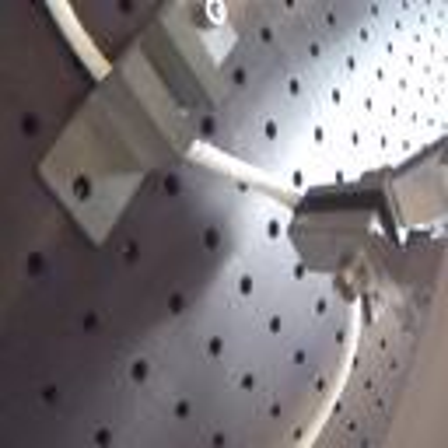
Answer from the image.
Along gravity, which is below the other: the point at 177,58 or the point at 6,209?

the point at 6,209

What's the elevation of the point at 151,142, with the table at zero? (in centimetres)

approximately 1.9cm

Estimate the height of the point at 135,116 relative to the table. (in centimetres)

approximately 2.0cm

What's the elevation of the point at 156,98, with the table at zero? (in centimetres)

approximately 2.8cm

